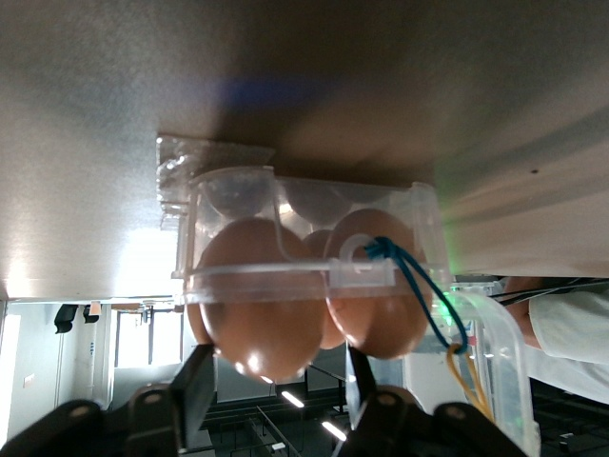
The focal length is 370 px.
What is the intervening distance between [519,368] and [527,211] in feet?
0.268

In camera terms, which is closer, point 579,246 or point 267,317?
point 267,317

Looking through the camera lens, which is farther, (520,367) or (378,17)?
(520,367)

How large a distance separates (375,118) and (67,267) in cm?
36.0

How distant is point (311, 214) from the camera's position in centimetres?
11.6

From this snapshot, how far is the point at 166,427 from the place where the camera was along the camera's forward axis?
100mm

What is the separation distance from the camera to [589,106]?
7.9 centimetres

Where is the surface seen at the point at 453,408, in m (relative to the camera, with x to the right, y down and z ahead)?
(0.042, 0.052, 0.105)

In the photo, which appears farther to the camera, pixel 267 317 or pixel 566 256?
pixel 566 256

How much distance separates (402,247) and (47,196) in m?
0.127

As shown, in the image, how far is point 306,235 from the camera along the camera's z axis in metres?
0.115

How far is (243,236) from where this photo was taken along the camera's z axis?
11.0cm

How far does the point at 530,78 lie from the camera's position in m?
0.069

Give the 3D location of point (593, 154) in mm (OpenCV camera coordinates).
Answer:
(85, -22, 108)

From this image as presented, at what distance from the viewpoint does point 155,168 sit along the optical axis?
10.8 centimetres

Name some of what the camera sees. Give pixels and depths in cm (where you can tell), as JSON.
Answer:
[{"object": "thin blue cord", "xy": [409, 282]}, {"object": "box", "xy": [304, 243], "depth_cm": 11.5}]

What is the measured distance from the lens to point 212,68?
0.063 metres

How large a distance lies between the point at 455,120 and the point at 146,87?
0.066 meters
